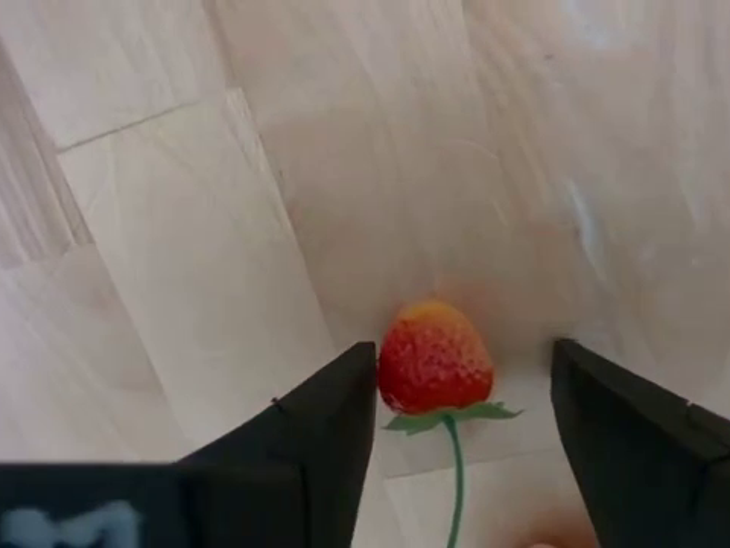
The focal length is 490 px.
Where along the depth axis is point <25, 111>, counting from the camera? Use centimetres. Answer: 11.8
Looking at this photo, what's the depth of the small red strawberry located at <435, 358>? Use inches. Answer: 3.8
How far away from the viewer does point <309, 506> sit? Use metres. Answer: 0.064
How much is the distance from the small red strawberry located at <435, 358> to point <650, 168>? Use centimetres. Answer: 5.7
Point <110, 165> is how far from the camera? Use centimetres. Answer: 11.7
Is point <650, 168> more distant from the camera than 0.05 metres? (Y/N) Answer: Y
